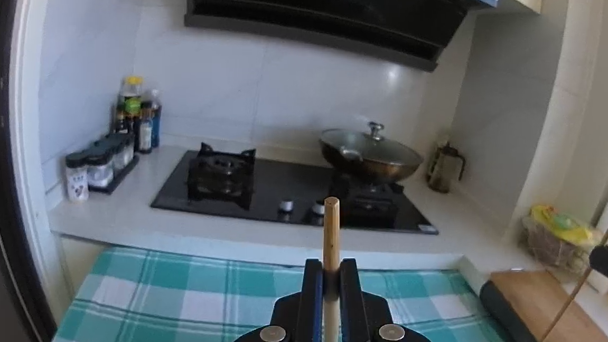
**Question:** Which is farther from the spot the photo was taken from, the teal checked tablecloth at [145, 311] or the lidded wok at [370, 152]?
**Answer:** That's the lidded wok.

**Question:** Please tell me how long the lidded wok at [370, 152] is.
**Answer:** My estimate is 29.3cm.

